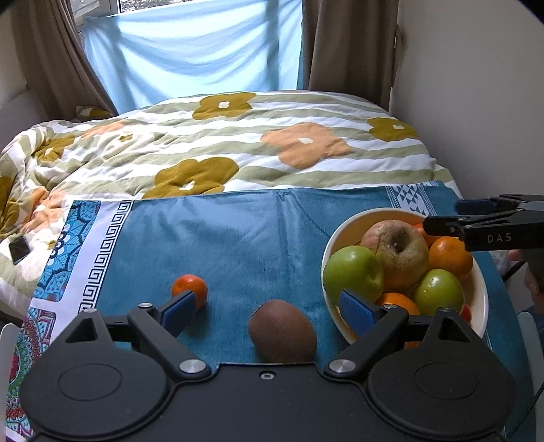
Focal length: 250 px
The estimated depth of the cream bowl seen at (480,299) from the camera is 8 in.
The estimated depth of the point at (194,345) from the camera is 9 in.
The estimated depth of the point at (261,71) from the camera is 51 in.
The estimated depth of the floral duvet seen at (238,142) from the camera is 32 in.
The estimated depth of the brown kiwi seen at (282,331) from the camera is 8 in.
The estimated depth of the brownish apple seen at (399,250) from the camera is 8 in.
